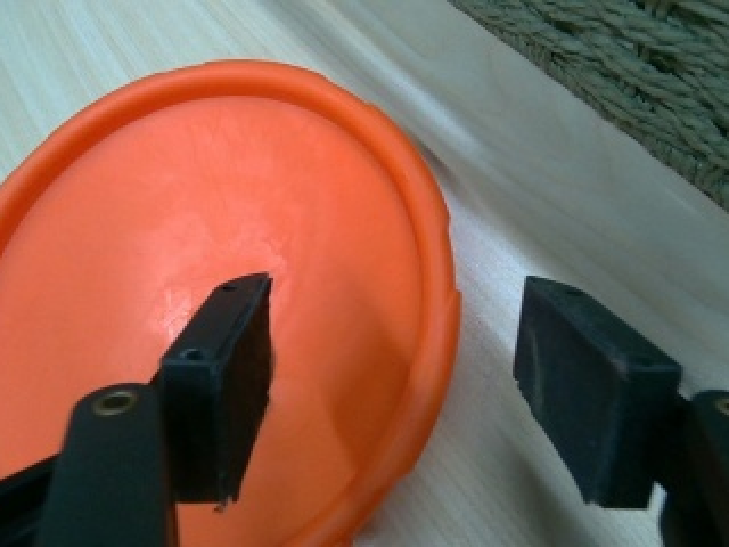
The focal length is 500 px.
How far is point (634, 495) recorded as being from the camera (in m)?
0.073

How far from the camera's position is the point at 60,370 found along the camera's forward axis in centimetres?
13.9

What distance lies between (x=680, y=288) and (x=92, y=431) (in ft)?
0.415

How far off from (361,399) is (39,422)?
91mm

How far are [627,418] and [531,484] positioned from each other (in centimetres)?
5.4

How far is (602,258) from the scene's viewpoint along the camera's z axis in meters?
0.127

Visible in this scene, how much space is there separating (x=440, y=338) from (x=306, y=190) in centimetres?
6.0

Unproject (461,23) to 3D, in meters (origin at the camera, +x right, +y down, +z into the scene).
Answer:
(0.031, -0.081, 0.160)

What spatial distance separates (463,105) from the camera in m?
0.151

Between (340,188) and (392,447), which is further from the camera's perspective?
(340,188)

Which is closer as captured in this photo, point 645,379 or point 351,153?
point 645,379

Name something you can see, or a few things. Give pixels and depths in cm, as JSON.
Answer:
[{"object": "plate", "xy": [194, 283], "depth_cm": 14.4}]

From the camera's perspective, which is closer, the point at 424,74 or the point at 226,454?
the point at 226,454

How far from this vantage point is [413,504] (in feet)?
0.388

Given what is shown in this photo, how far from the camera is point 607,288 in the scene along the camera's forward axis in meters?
0.125

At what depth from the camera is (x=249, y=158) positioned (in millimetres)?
148

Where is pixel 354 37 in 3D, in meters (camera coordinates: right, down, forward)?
(-0.004, -0.081, 0.169)

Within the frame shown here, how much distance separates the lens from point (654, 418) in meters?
0.069
